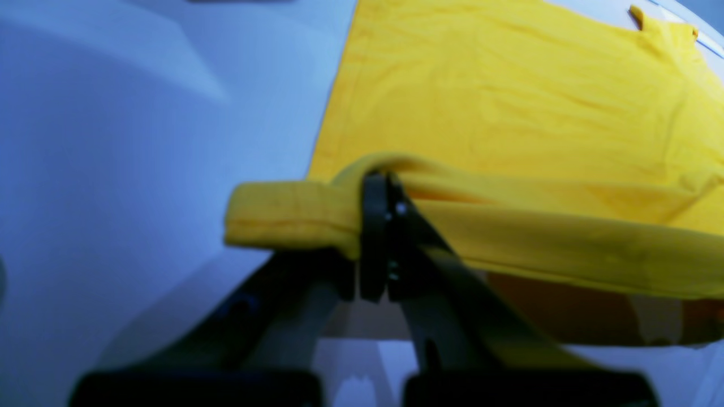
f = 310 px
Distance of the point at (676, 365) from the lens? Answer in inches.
approx. 10.0 inches
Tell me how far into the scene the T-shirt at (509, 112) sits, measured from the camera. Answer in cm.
approx. 33.5 centimeters
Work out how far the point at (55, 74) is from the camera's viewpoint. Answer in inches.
approx. 9.6 inches
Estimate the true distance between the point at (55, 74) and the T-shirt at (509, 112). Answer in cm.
approx. 41.8 centimeters
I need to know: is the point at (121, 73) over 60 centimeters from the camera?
no
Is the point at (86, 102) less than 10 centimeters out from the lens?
no
